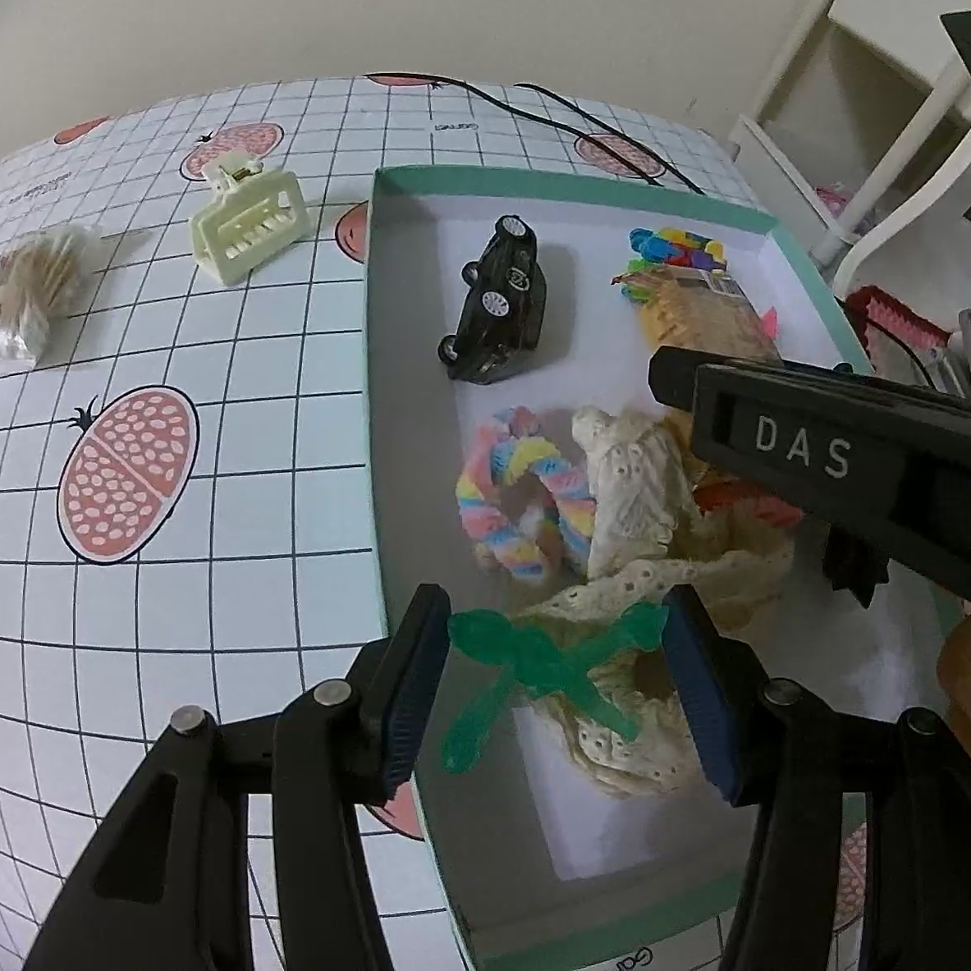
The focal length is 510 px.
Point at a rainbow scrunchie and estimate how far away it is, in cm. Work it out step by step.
Location: (510, 446)
Endpoints: (502, 412), (544, 580)
Size in pixels = √((544 - 502)² + (580 - 412)²) = 173 px
Physical size ≈ 4.9 cm
Depth = focal length × physical size / size in pixels = 510 × 4.9 / 173 = 14.4 cm
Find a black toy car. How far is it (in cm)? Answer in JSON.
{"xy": [496, 335], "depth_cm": 15.8}
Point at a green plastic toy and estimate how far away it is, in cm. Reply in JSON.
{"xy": [529, 661], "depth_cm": 11.5}
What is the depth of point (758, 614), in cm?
13.8
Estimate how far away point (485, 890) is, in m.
0.110
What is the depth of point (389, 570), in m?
0.147
